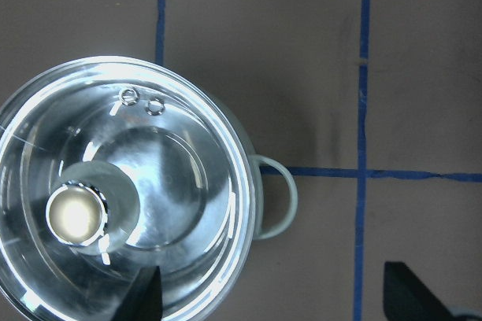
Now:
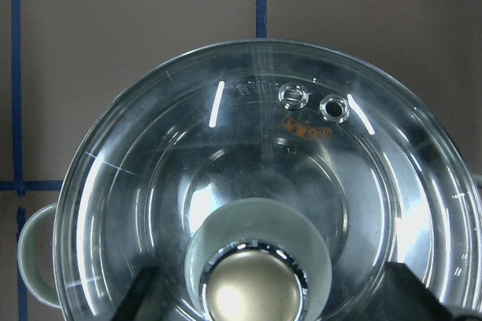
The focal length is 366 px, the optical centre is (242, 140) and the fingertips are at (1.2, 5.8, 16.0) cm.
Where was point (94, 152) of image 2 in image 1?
[4, 125]
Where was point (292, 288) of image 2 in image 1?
[99, 213]
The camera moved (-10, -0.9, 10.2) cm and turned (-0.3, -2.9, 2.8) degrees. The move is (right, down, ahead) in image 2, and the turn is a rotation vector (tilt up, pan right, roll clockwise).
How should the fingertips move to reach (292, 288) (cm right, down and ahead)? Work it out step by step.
Same point in image 1: (99, 213)
Lens distortion: small
Without the rotation = (99, 213) rotated by (0.3, 2.9, -2.8) degrees = (124, 216)
Disparity in x = 124 - 292 = -168 px
Pixels from centre = 124 - 242 = -118 px
Depth = (focal length * move right - pixels from centre * move ahead) / disparity = (366 * (-10) - (-118) * 10.2) / (-168) = (-3660 - (-1203.6)) / (-168) = -2456.4 / (-168) = 14.6 cm
Right of the camera = (x - centre x) * depth / focal length = (292 - 242) * 14.6 / 366 = 2.0 cm
Down from the camera = (y - centre y) * depth / focal length = (288 - 140) * 14.6 / 366 = 5.9 cm
From the fingertips = (right, down, depth) - fingertips = (2.0, 5.9, 14.6) - (1.2, 5.8, 16.0) = (0.8, 0.1, -1.4) cm
If I closed now, would that point be between the fingertips? yes
